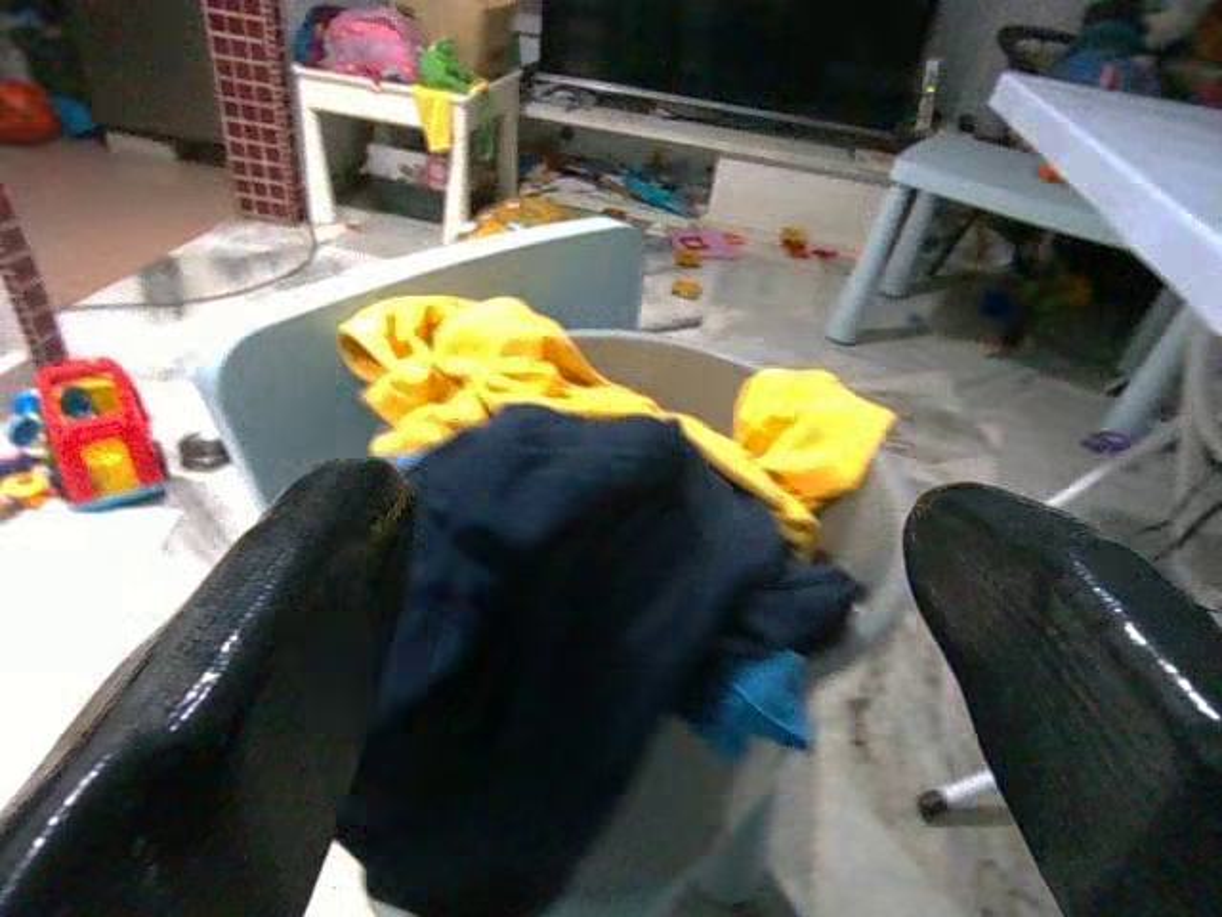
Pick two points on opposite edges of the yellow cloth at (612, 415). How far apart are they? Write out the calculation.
Physical size ≈ 33.7 cm
Opposite edges: (340, 353), (863, 473)
Size in pixels = √((863 - 340)² + (473 - 353)²) = 537 px
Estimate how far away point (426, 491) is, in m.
0.305
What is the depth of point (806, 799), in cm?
94.8
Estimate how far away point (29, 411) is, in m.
1.278
